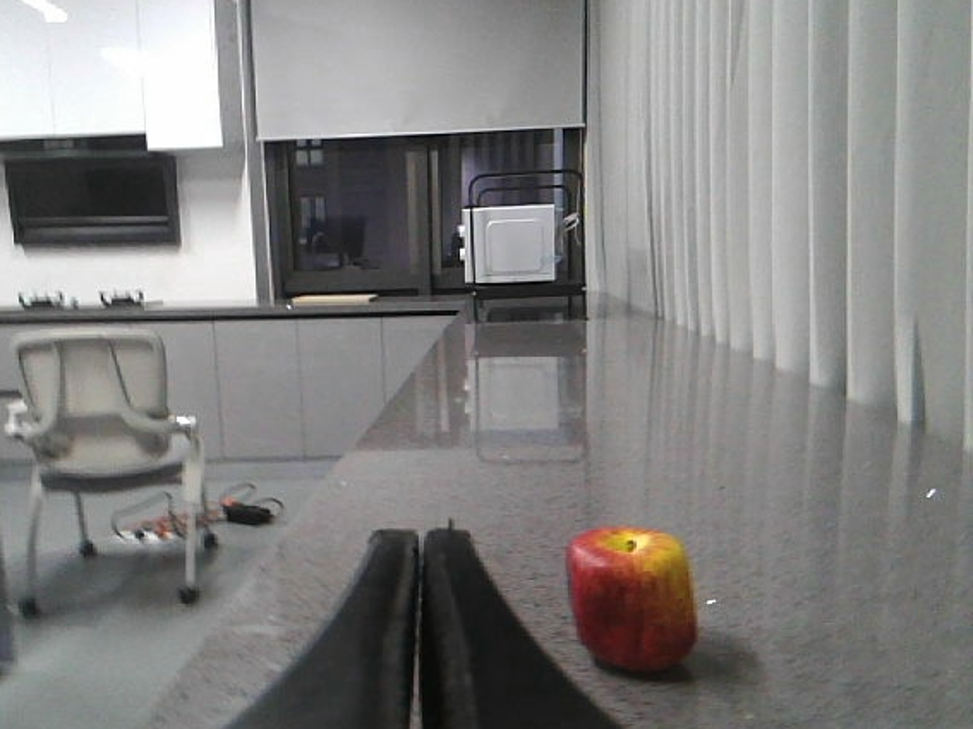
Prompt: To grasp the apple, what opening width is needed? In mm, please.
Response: 62 millimeters, roughly.

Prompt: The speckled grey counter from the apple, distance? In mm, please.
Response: About 239 millimeters, straight-line.

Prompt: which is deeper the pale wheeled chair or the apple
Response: The farther one is the pale wheeled chair.

